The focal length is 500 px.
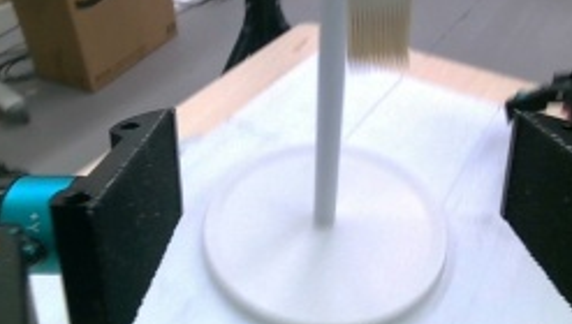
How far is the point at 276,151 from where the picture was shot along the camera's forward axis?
0.519 meters

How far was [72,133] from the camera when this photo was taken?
5.166 feet

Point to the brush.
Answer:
(378,3)

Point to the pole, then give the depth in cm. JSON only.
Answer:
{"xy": [334, 38], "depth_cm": 30.6}

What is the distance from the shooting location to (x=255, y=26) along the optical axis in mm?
1461

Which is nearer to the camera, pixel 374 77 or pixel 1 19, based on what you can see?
pixel 374 77

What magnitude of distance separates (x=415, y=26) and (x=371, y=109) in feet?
5.667

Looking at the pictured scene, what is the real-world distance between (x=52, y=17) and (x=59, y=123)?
349 millimetres

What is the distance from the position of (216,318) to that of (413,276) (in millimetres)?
153

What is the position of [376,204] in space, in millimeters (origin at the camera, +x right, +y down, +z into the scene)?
(82, 38, 457)

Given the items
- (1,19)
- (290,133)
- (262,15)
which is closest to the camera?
(290,133)

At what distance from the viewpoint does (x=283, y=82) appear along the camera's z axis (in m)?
0.646

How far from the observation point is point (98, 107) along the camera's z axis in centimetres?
168.7

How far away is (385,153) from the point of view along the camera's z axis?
0.525m

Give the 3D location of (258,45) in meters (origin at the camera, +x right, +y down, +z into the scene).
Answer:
(-0.084, -0.357, 1.506)

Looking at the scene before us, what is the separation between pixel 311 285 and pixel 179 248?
120 mm

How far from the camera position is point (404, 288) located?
0.386 meters

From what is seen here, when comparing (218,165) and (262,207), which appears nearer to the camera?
(262,207)

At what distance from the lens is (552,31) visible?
2.107 meters
